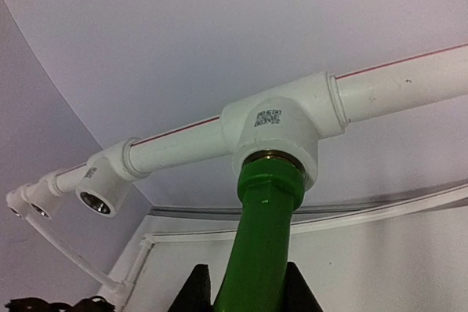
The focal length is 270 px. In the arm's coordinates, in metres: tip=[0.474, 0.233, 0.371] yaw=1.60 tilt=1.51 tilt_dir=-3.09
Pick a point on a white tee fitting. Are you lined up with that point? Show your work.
White tee fitting: pixel (103, 188)
Going straight down, the gripper lands at: (250, 273)
Error right in the picture ≈ -0.112 m
Error up in the picture ≈ 0.084 m
Picture right, in the arm's axes = (cos(yaw), sin(yaw)) = (cos(1.60), sin(1.60)) = (-0.029, 1.000)
Picture up, in the arm's axes = (-sin(yaw), cos(yaw)) = (-1.000, -0.029)
Move = error right × picture right + error up × picture up = -0.112 × (-0.029, 1.000) + 0.084 × (-1.000, -0.029) = (-0.081, -0.114) m
New position = tip + move = (0.474, 0.233) + (-0.081, -0.114) = (0.393, 0.119) m
Distance to move = √((-0.081)² + (-0.114)²) = 0.140 m
Lined up (within 0.02 m)? 0.140 ≥ 0.02, so no
